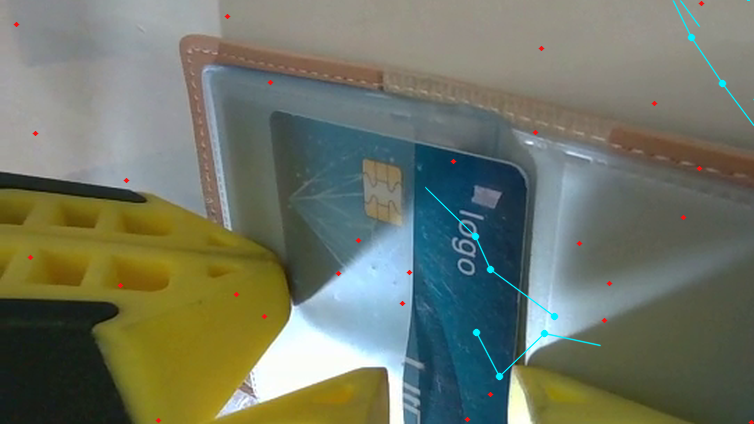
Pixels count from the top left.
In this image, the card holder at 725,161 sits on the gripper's right.
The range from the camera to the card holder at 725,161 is 7 centimetres.
